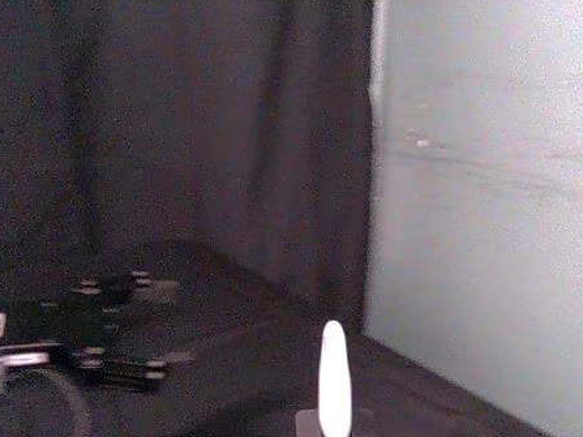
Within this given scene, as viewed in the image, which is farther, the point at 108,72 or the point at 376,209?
the point at 376,209

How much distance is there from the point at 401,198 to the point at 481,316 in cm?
23.9

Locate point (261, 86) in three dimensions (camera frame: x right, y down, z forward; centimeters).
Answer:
(-4.9, -21.8, 86.0)

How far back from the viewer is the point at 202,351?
55.7 centimetres

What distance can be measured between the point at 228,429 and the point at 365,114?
0.60 m

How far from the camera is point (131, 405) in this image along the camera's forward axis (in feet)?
1.54

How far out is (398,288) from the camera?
0.94 meters

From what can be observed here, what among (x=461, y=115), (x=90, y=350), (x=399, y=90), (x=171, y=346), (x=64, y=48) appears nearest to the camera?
(x=90, y=350)

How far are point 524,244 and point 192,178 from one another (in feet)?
1.77

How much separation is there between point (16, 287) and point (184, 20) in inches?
18.06

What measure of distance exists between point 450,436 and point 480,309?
42.2cm

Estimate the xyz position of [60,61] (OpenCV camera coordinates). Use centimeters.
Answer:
(-32.2, -21.8, 72.4)

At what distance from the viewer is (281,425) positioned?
446mm

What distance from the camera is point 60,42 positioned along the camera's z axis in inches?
28.16

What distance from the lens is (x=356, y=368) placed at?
52.5 centimetres

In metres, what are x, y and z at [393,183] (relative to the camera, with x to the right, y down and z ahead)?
(0.180, -0.062, 0.910)

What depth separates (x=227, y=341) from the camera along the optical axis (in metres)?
0.58

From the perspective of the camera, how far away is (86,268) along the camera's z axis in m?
0.78

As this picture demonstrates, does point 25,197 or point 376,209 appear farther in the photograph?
point 376,209

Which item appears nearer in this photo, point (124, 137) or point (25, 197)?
point (25, 197)

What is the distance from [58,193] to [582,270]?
0.76 metres

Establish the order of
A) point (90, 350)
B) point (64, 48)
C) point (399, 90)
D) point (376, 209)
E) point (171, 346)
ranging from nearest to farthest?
point (90, 350) → point (171, 346) → point (64, 48) → point (399, 90) → point (376, 209)

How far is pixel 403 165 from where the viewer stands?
886mm
